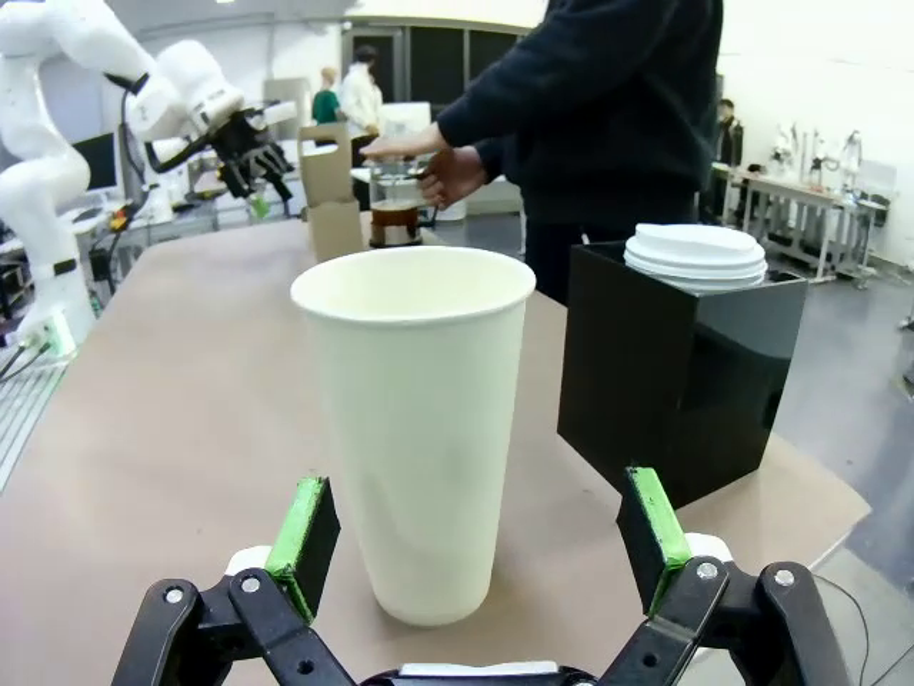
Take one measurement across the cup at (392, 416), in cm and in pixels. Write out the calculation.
Physical size ≈ 14.9 cm
Edge pixels: (369, 574), (418, 248)
Size in the image = sqrt((418 - 369)^2 + (574 - 248)^2) = 330 px
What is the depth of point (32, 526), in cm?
26.4
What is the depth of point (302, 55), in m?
5.707
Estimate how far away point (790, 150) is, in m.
4.058
